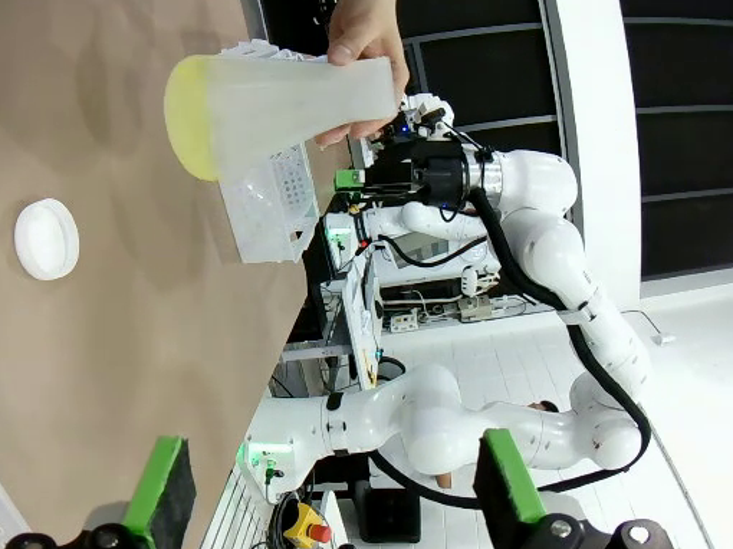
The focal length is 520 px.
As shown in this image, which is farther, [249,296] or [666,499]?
[666,499]

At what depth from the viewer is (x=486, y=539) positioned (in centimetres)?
267.0

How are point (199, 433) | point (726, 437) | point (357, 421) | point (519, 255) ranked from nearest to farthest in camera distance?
point (199, 433) < point (519, 255) < point (357, 421) < point (726, 437)

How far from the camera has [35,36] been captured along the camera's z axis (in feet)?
0.966

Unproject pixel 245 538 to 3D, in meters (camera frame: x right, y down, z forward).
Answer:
(-0.209, 0.461, 0.812)

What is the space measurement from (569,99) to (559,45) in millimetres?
459

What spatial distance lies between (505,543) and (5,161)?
33.1cm

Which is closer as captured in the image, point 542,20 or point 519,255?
point 519,255

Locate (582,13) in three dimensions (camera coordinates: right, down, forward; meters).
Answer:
(1.724, -2.068, 3.522)

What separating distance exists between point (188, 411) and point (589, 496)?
2947mm

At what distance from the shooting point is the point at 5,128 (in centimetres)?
26.5

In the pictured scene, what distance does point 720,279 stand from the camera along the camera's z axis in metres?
4.325

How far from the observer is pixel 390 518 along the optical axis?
9.480 ft

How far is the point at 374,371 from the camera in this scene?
239.9cm

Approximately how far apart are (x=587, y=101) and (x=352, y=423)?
3.857 m

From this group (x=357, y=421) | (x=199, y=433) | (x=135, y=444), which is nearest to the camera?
(x=135, y=444)

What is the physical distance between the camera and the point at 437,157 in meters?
0.690

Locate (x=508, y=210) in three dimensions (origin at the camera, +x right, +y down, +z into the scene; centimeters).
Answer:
(20.1, -9.1, 71.6)

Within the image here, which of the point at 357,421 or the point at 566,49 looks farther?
the point at 566,49

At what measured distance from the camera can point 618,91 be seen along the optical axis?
12.281 ft

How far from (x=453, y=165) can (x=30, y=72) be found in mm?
527

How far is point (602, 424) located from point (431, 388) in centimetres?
30.4

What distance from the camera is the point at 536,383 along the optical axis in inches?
157.80
